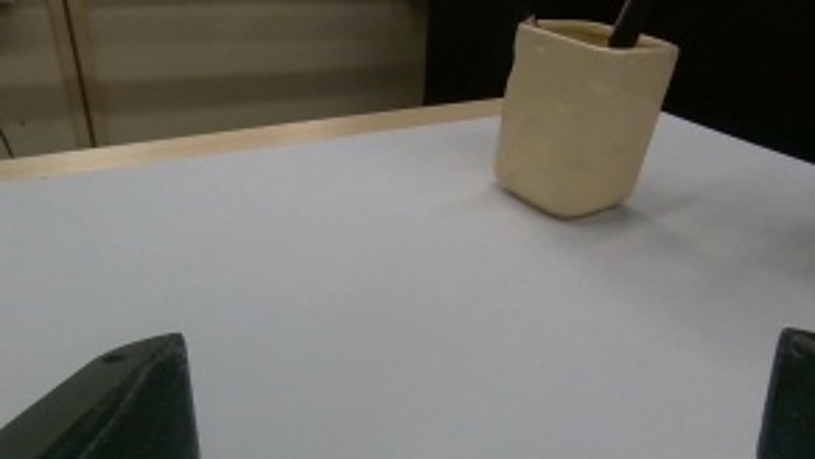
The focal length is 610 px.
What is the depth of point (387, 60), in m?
1.77
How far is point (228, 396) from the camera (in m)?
0.24
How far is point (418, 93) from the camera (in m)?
1.91
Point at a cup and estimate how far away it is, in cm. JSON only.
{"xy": [583, 96], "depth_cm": 35.7}
